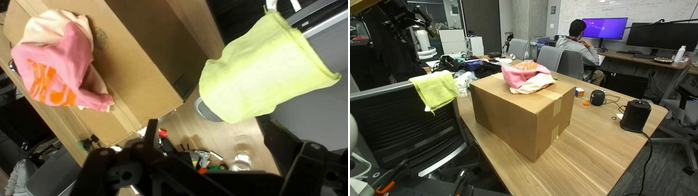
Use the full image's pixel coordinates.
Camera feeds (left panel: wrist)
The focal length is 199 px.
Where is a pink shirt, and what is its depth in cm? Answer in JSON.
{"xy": [68, 54], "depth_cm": 39.7}
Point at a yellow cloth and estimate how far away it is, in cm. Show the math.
Pixel: (261, 76)
Endpoints: (221, 119), (306, 39)
Apparent size = √((306 - 221)² + (119 - 39)²) = 117 px
Real size ≈ 15.5 cm
Distance from the camera = focal length · real size / apparent size = 199 · 15.5 / 117 = 26.4 cm
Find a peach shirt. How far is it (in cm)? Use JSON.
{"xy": [51, 24], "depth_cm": 44.8}
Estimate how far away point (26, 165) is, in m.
1.56
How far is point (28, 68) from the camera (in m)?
0.48
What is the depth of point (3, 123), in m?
2.06
